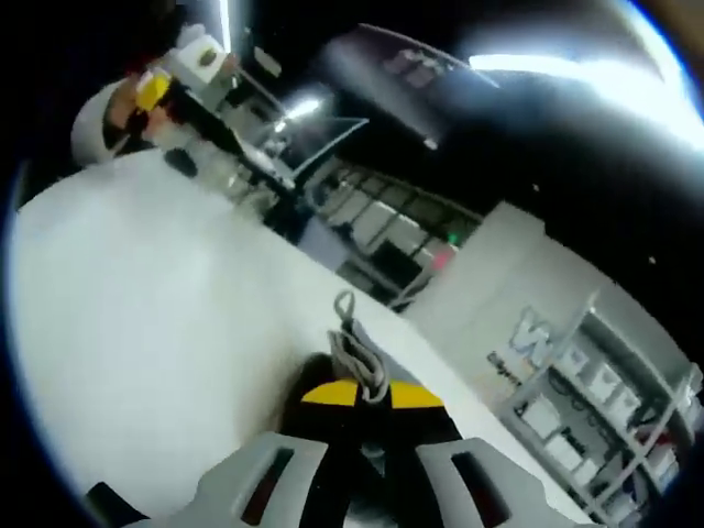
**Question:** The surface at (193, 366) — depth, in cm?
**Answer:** About 13.1 cm.

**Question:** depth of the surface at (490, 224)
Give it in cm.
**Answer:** About 263.2 cm.

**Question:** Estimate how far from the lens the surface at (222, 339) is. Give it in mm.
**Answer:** About 183 mm.

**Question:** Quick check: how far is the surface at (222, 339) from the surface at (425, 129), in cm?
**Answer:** About 58.6 cm.

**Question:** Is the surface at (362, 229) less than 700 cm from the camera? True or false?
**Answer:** True.

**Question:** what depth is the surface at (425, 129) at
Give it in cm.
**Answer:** About 48.3 cm.

